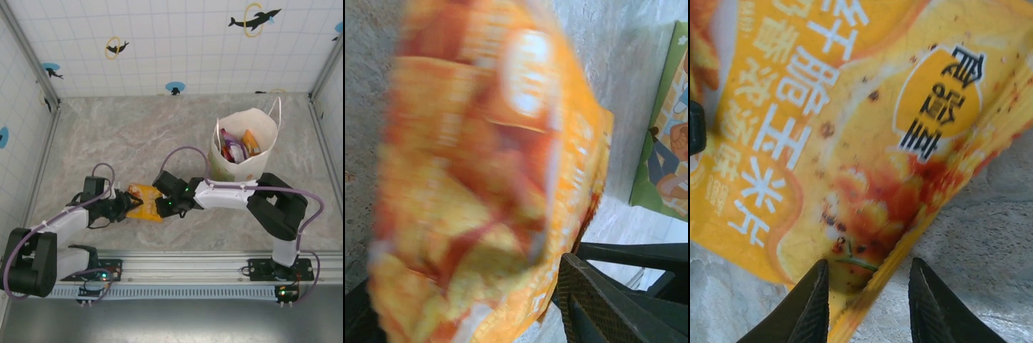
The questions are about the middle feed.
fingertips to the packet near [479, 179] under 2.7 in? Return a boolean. True
